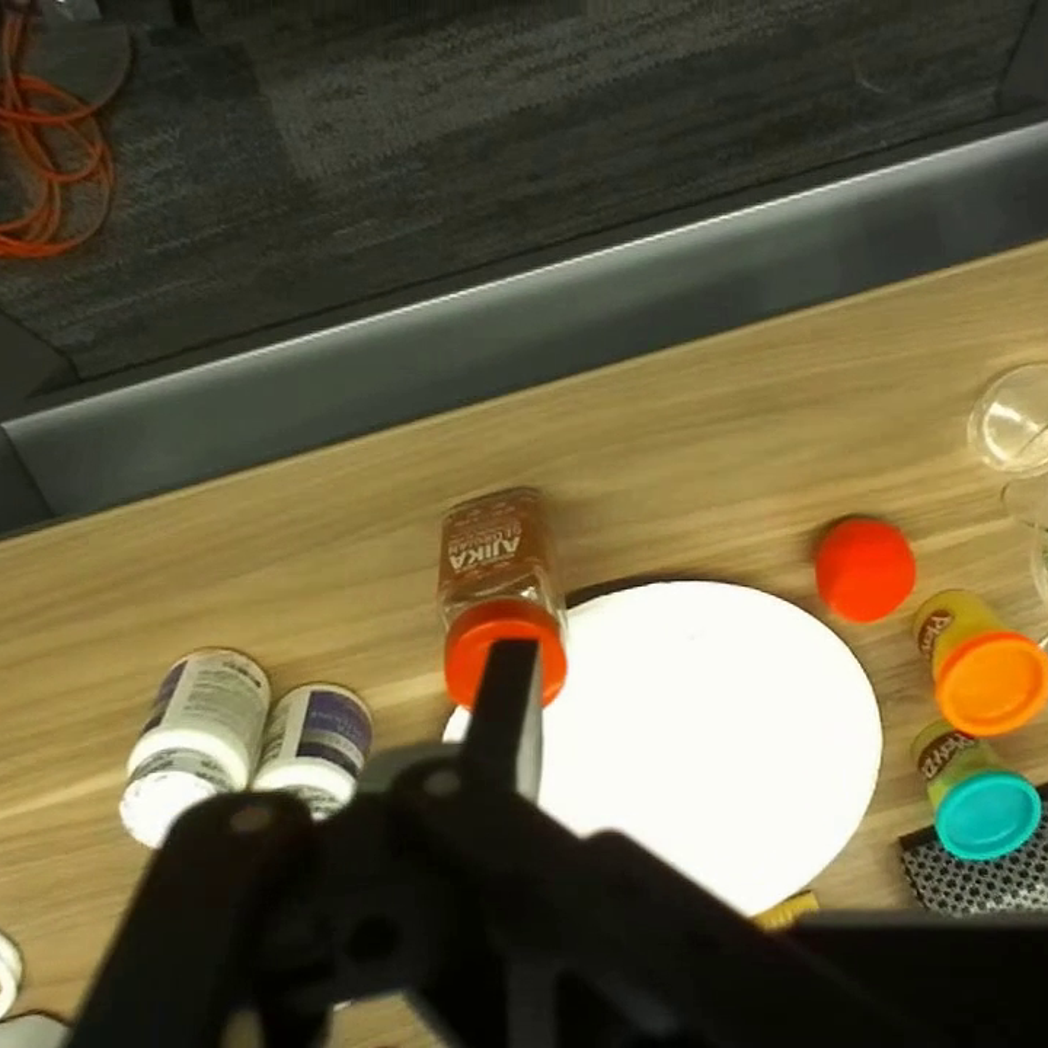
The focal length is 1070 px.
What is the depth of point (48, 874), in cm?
52.1
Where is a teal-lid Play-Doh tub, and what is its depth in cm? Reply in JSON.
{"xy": [986, 812], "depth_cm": 51.2}
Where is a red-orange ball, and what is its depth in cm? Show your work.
Pixel: (863, 569)
Opposite edges: (855, 516), (875, 621)
Size in pixels = sqrt((875 - 855)^2 + (621 - 516)^2) = 107 px
True size: about 4.7 cm
Depth = focal length * true size / size in pixels = 1070 * 4.7 / 107 = 47.0 cm
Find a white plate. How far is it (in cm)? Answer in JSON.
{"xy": [712, 728], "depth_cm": 53.0}
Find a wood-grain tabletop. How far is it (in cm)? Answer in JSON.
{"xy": [712, 437], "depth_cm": 46.3}
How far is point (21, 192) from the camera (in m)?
1.375
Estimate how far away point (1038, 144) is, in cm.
131.1
